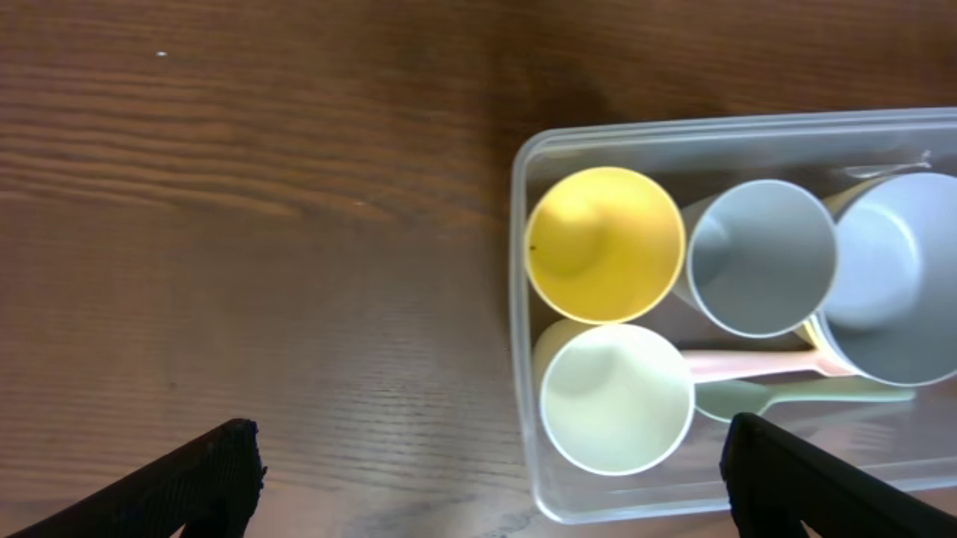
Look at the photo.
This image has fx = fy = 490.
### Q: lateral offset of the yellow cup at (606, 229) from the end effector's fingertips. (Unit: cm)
Right: 7.7 cm

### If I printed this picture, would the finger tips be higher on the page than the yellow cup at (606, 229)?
No

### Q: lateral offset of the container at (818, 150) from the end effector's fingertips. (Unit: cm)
Right: 18.9 cm

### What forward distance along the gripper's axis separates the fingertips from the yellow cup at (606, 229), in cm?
Roughly 21.1 cm

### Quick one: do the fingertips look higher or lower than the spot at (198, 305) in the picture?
Lower

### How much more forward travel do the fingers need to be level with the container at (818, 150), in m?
Roughly 0.203 m

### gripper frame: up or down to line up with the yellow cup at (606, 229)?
Down

